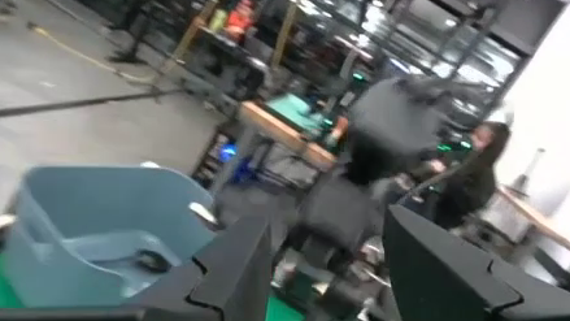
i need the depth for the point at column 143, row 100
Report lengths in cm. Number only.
365.0

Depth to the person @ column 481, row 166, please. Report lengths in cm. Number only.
212.1

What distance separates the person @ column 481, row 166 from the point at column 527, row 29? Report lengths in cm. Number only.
320.9

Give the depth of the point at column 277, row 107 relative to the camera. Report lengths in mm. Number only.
2260

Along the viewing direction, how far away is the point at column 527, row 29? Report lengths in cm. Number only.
446.5

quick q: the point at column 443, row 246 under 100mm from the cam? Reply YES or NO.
YES

